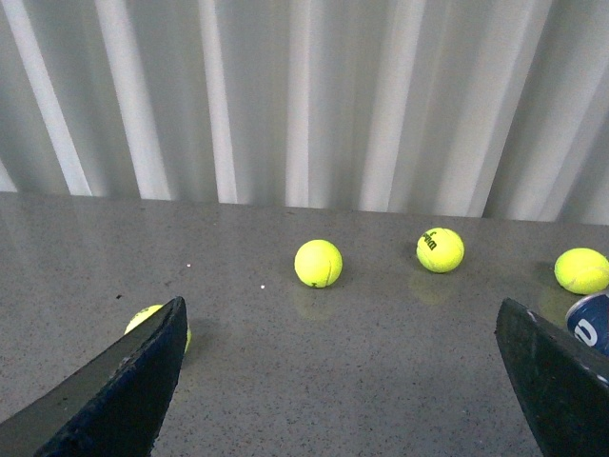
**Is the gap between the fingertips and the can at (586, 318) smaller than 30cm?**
no

